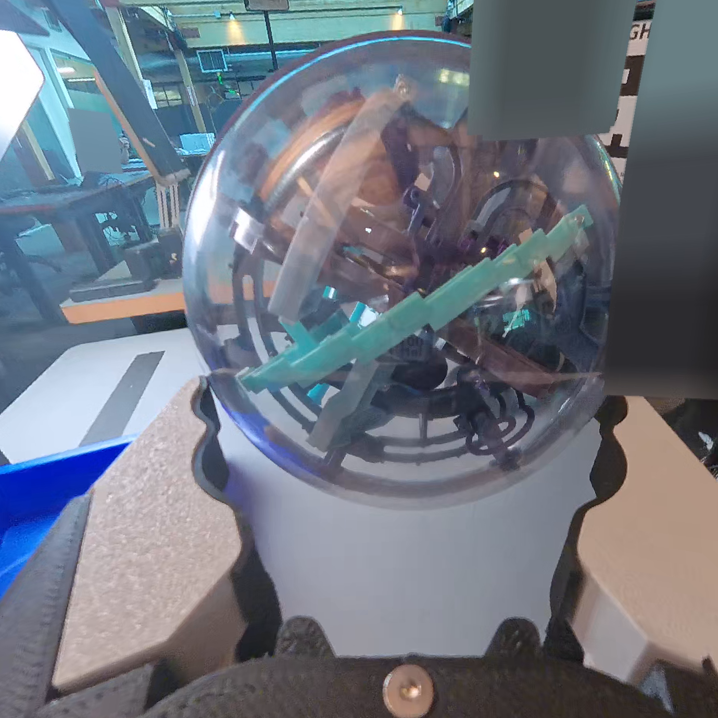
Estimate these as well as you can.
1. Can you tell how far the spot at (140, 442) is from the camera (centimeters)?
10.1 cm
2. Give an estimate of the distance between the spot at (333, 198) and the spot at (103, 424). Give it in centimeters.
59.8 cm
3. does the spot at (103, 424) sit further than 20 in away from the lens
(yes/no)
yes
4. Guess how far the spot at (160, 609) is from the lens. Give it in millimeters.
63 mm
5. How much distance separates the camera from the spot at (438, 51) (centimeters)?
11.3 cm
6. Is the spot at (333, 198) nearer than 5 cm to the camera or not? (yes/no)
no
